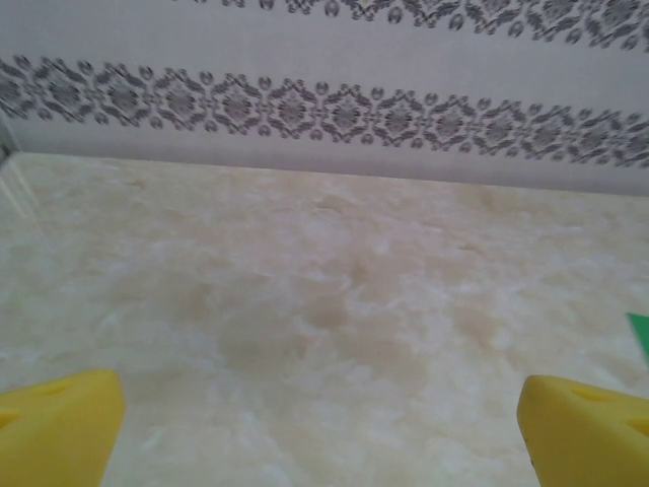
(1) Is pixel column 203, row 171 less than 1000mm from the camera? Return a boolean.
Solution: True
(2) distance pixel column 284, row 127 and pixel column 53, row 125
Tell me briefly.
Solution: Just about 259mm.
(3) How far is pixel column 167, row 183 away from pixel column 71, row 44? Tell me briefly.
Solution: Somewhere around 158mm.
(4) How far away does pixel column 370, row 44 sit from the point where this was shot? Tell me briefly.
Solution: 391mm or so.
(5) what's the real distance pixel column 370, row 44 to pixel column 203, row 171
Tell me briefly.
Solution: Roughly 229mm in a straight line.
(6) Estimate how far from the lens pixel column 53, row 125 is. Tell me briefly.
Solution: It's about 442mm away.
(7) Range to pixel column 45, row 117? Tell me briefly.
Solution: About 435mm.
